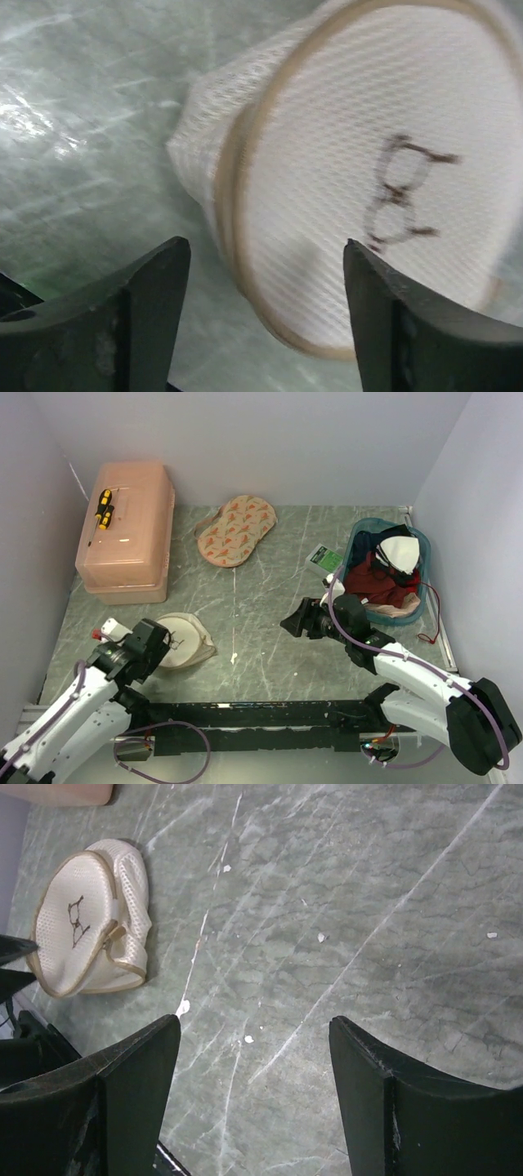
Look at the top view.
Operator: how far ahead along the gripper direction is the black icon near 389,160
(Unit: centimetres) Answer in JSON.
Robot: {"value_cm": 3.9}
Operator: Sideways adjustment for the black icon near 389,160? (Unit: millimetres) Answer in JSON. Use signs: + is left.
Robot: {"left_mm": -52}
